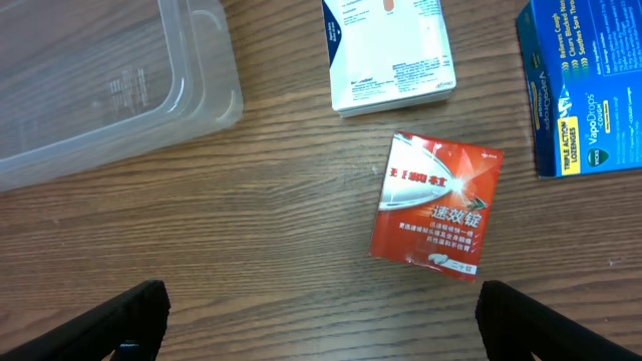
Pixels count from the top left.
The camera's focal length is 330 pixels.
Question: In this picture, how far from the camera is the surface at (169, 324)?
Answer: ~29.9 cm

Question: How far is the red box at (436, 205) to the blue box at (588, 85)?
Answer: ~11.0 cm

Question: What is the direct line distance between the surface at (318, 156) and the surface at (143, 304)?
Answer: ~19.0 cm

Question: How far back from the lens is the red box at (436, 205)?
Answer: ~21.0 cm

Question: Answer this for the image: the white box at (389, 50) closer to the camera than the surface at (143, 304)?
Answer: no

